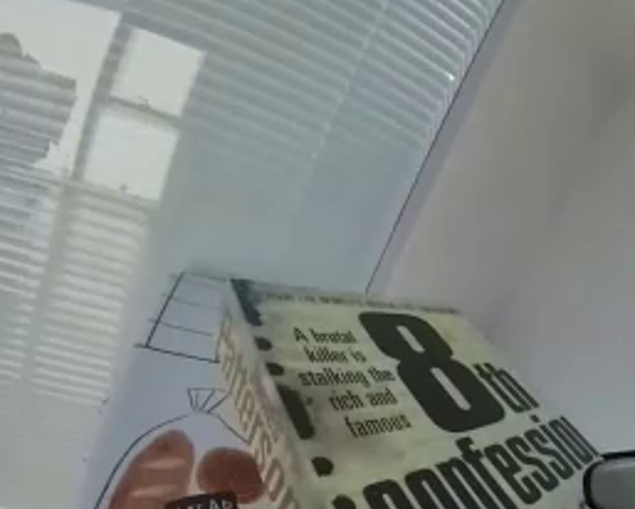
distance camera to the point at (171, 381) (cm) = 30.3
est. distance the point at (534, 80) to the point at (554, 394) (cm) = 53.3
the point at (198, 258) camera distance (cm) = 55.1
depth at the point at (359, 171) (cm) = 56.2
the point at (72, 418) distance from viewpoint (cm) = 56.9
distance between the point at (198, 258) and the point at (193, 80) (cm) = 24.1
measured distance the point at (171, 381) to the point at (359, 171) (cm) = 39.2
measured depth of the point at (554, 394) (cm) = 50.1
